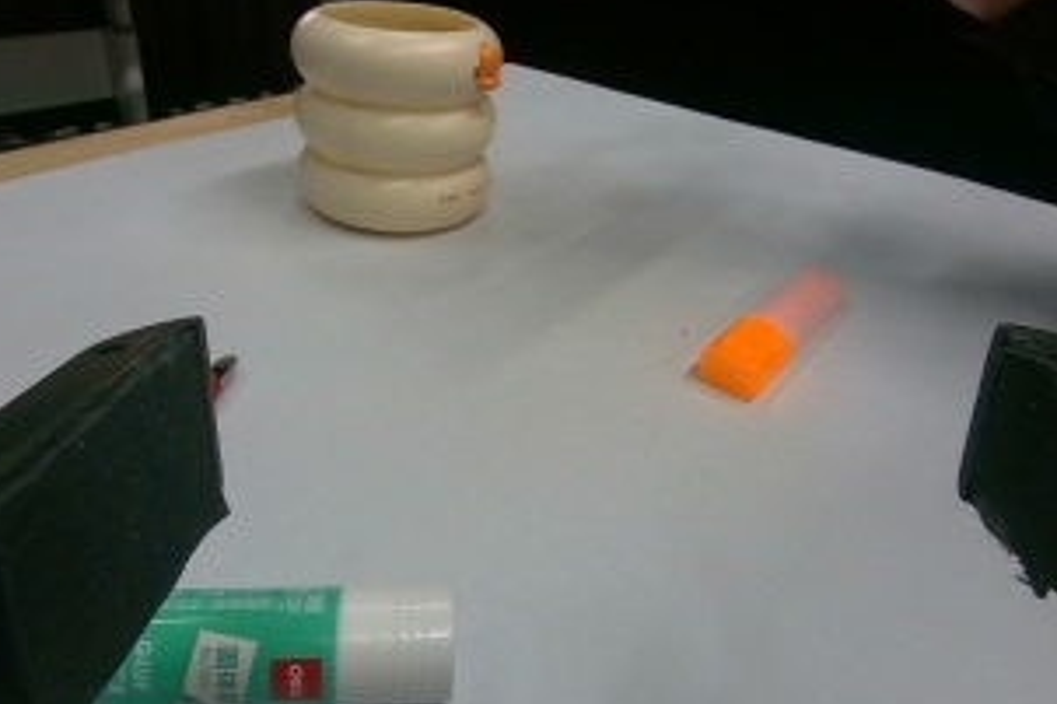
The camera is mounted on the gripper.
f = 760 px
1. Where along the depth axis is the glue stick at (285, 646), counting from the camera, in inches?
Approximately 6.3 in.
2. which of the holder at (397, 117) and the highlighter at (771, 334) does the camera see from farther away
The holder.
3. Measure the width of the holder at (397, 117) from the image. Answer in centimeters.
Approximately 9.9 cm.
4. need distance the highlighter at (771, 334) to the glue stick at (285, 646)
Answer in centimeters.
Approximately 22.2 cm.
